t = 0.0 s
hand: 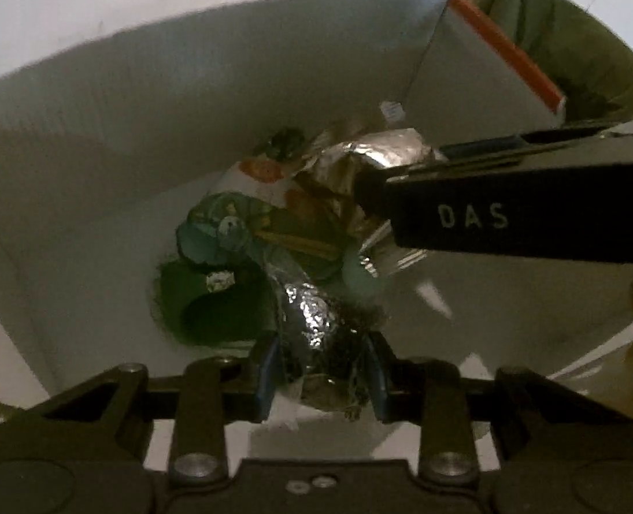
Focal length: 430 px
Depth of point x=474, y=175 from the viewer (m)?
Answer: 0.094 meters
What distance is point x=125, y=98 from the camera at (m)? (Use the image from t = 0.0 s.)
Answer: 0.166 meters
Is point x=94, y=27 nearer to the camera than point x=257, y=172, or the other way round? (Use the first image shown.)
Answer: point x=257, y=172
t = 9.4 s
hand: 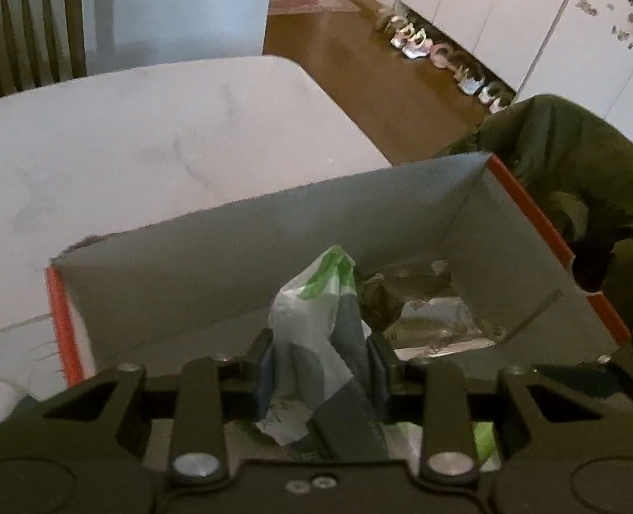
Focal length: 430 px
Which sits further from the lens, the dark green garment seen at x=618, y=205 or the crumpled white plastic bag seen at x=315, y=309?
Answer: the dark green garment
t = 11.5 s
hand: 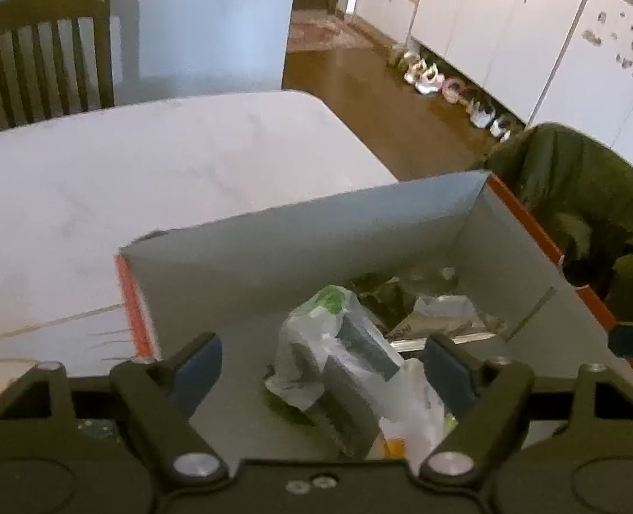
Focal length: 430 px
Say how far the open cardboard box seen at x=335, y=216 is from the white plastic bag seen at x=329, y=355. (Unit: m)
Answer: 0.098 meters
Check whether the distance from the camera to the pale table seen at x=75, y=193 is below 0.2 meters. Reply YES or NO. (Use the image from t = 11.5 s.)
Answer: NO
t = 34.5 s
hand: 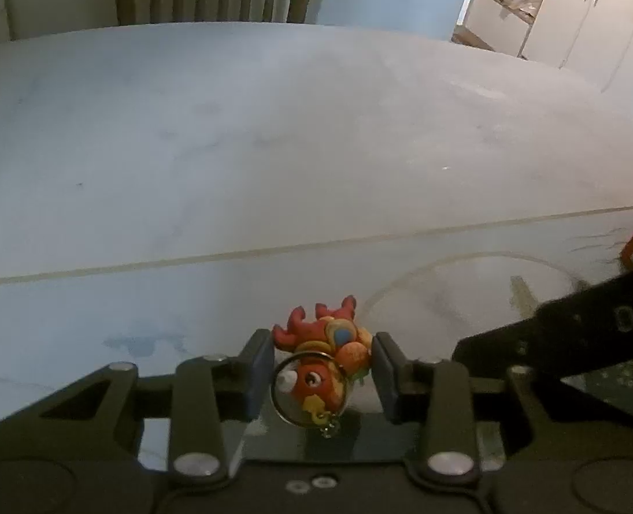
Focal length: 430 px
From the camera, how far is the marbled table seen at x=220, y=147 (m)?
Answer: 0.265 meters
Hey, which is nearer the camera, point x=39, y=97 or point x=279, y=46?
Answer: point x=39, y=97
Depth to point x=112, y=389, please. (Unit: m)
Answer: 0.086 meters
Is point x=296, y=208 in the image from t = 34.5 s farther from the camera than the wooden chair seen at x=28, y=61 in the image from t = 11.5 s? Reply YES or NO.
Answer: NO
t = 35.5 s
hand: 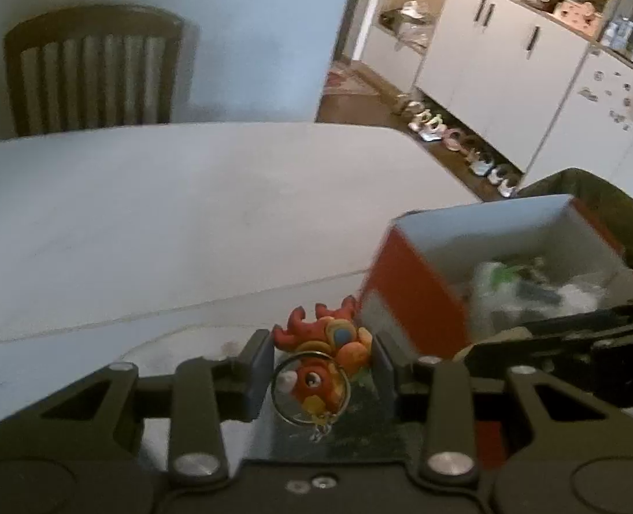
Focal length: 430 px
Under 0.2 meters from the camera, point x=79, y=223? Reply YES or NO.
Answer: NO
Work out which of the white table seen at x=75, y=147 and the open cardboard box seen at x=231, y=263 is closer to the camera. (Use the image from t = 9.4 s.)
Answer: the open cardboard box
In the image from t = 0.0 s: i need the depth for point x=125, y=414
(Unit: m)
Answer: 0.076 meters
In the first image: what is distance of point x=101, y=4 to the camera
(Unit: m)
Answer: 0.301 meters
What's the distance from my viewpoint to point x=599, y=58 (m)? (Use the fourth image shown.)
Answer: 1.723 meters
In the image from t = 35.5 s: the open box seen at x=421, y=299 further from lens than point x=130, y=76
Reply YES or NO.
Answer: NO
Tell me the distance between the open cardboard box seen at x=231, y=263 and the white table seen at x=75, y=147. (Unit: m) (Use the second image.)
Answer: 0.240 meters
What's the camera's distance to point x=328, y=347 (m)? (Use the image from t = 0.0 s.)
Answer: 0.137 meters
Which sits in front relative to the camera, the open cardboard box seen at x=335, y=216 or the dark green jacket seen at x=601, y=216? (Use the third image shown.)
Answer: the open cardboard box
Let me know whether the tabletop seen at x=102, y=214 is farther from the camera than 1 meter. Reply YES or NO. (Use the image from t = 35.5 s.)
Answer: NO
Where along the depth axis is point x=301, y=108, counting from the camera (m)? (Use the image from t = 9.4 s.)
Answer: 0.448 meters
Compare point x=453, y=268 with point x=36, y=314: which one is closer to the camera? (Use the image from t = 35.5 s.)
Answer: point x=36, y=314
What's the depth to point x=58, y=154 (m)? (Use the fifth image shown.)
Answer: 0.448 meters
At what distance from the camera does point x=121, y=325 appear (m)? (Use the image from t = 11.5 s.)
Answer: 0.311 meters
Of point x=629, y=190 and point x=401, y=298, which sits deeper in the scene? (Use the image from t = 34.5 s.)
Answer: point x=629, y=190
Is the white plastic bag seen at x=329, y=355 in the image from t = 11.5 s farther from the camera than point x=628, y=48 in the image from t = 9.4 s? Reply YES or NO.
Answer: NO
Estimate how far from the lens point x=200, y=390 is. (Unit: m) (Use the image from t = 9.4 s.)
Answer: 0.092 meters
